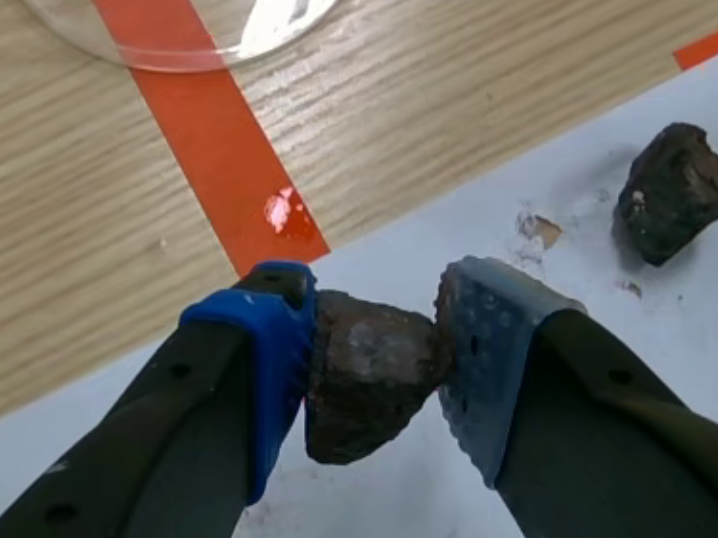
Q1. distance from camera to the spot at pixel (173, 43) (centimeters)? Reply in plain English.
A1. The depth of the spot at pixel (173, 43) is 17.1 centimeters.

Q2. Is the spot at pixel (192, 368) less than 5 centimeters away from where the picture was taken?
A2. no

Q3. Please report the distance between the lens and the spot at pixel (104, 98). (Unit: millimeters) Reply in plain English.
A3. Along the camera's viewing axis, the spot at pixel (104, 98) is 166 millimeters out.

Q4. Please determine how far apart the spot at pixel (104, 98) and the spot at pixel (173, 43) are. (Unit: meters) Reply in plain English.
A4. The distance separating the spot at pixel (104, 98) and the spot at pixel (173, 43) is roughly 0.020 meters.

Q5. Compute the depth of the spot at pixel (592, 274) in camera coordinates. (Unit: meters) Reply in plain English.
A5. The distance between the lens and the spot at pixel (592, 274) is 0.168 meters.

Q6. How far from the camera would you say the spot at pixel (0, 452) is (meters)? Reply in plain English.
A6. From the viewpoint of this photo, the spot at pixel (0, 452) is 0.144 meters away.

